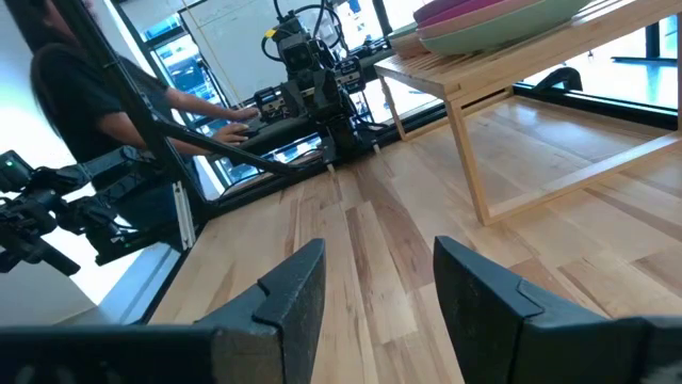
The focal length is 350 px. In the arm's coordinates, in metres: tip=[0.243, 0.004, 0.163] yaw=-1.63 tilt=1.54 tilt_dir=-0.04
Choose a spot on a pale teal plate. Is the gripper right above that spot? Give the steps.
Pale teal plate: at (460, 41)
Going straight down, the gripper lands: below the image
Offset right in the image ≈ 0.122 m
Offset up in the image ≈ 0.292 m
Image right, in the arm's axes = (cos(yaw), sin(yaw)) = (cos(-1.63), sin(-1.63)) = (-0.059, -0.998)
Image up, in the arm's axes = (-sin(yaw), cos(yaw)) = (0.998, -0.059)
Move = offset right × image right + offset up × image up = 0.122 × (-0.059, -0.998) + 0.292 × (0.998, -0.059) = (0.284, -0.139) m
New position = tip + move = (0.243, 0.004) + (0.284, -0.139) = (0.527, -0.135) m
Length of the move = √(0.284² + (-0.139)²) = 0.316 m
Lined up (within 0.02 m)? 0.316 ≥ 0.02, so no
